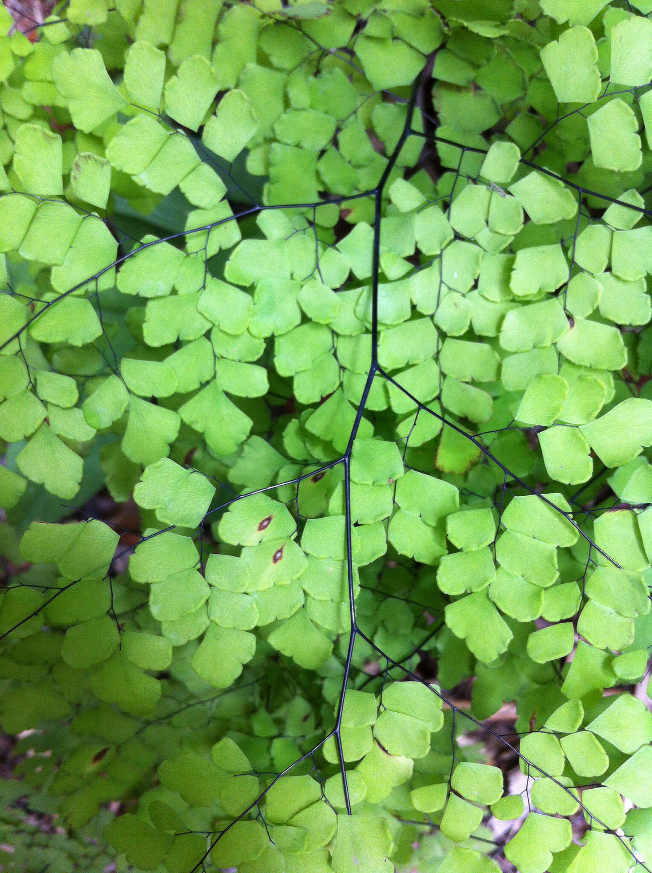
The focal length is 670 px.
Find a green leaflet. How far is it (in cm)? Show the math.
Location: (86, 87)
Edge pixels: (70, 52), (102, 121)
Apparent size = √((102 − 70)² + (121 − 52)²) = 76 px
Actual size ≈ 1.3 cm
Distance = focal length × actual size / apparent size = 670 × 1.3 / 76 = 11.5 cm
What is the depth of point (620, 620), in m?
0.114
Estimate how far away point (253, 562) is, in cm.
11.2
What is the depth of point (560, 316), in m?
0.117
